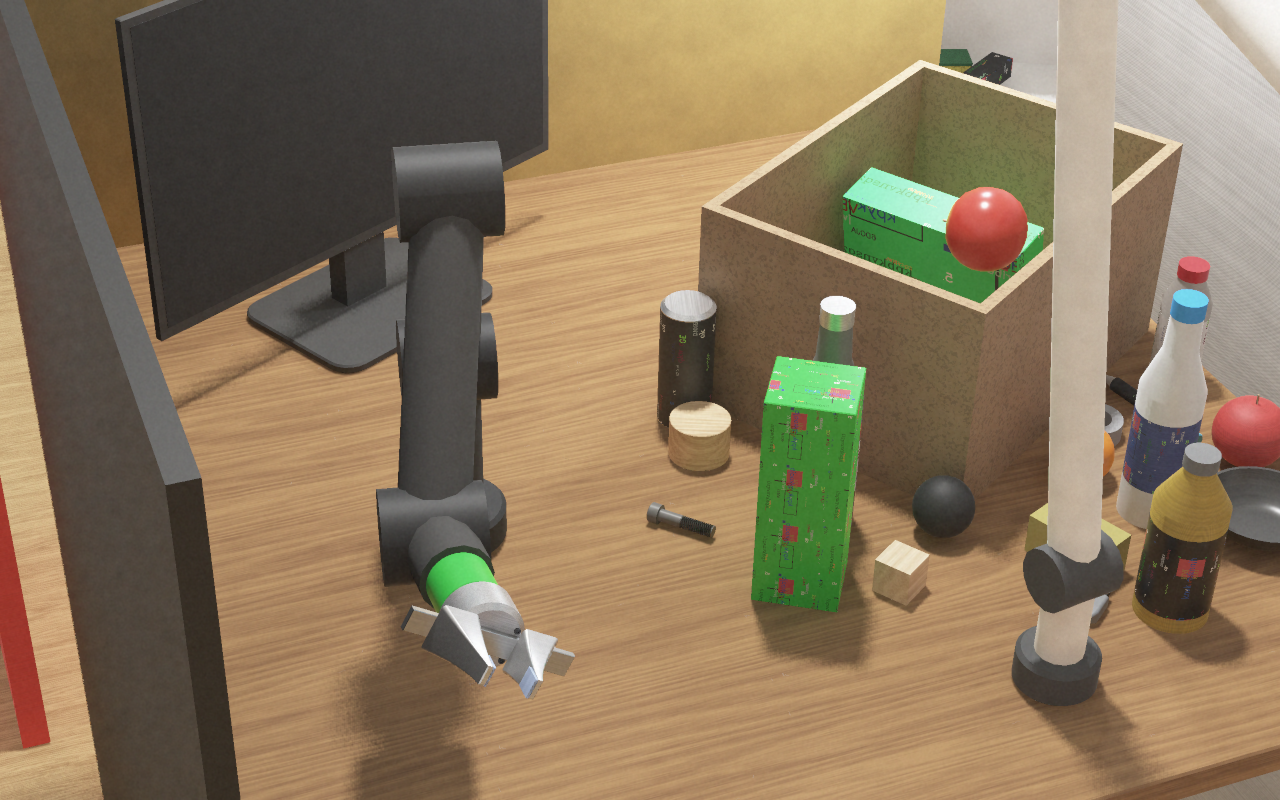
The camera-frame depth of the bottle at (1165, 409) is 187 centimeters.
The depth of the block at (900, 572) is 183 centimeters.
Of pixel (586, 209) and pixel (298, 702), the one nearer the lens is pixel (298, 702).
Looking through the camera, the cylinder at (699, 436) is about 198 centimeters away.
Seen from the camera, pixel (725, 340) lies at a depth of 203 centimeters.
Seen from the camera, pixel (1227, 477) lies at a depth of 197 centimeters.
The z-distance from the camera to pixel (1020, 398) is 197 centimeters.
